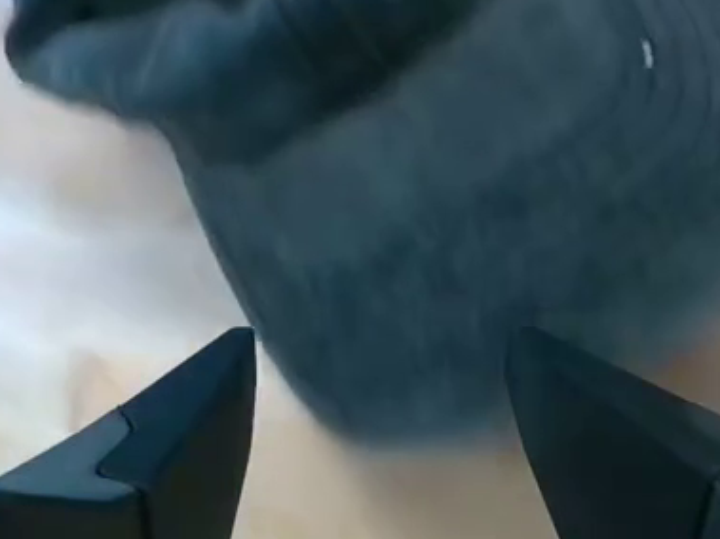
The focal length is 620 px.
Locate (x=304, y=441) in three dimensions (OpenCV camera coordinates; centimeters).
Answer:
(-1.6, 5.0, 17.9)

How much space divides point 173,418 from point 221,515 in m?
0.021

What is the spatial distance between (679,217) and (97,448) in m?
0.114

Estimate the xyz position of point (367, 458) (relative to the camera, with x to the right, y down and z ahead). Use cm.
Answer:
(0.2, 5.1, 16.9)

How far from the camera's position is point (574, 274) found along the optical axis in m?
0.132

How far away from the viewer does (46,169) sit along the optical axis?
26.8cm

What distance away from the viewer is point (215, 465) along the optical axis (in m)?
0.080

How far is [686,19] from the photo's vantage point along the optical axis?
121 millimetres

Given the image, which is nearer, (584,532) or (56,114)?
(584,532)

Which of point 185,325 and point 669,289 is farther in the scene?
point 185,325

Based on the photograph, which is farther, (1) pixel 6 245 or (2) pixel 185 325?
(1) pixel 6 245

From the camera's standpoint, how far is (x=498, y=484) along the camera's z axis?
0.494 ft

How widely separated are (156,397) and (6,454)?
0.216m

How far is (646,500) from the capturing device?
0.069m

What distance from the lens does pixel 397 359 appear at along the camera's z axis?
14.9cm

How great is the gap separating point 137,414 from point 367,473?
0.349ft

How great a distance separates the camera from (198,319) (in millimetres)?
208
